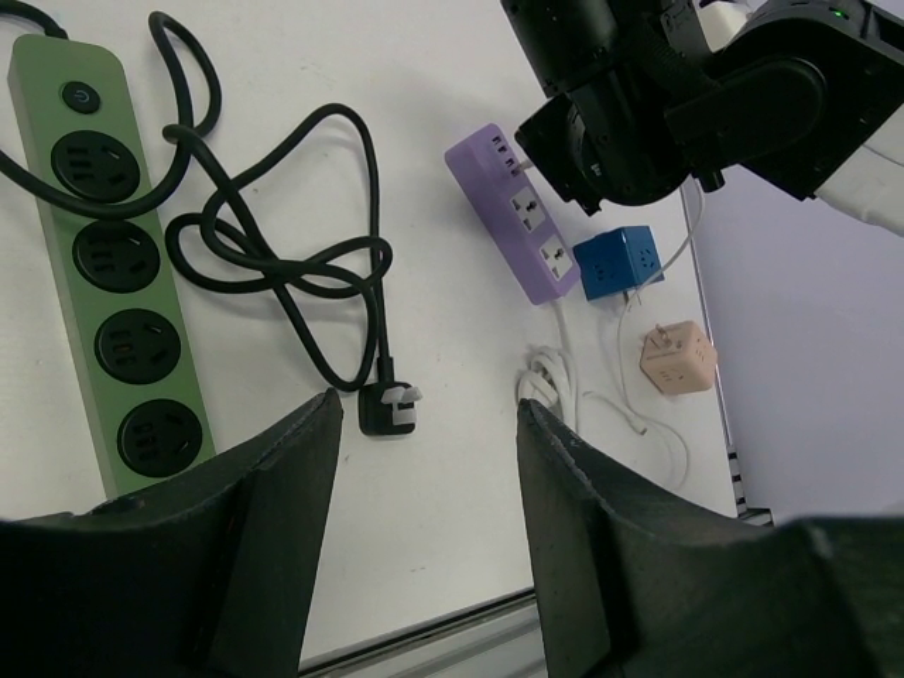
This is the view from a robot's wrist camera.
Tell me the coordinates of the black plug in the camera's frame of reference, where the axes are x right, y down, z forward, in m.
(-0.040, 0.046, 0.360)
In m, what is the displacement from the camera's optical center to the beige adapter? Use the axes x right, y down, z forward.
(0.237, 0.019, 0.569)
